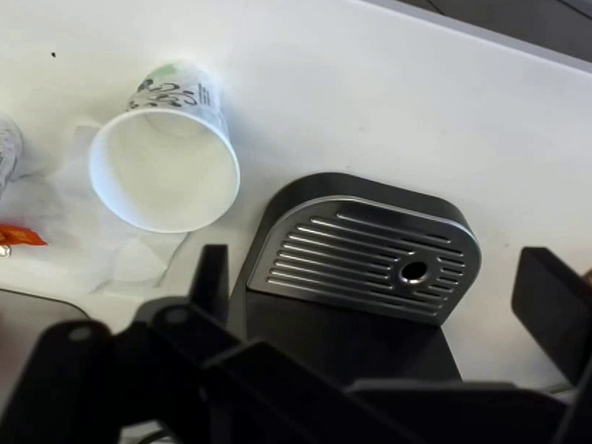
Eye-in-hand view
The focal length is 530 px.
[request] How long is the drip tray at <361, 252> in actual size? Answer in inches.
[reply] Best guess, 7.9 inches.
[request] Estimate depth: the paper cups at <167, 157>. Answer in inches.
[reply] It's 15.1 inches away.
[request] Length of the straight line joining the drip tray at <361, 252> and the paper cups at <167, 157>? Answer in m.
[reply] My estimate is 0.188 metres.
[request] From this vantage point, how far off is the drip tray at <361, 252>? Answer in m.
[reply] Close to 0.464 metres.
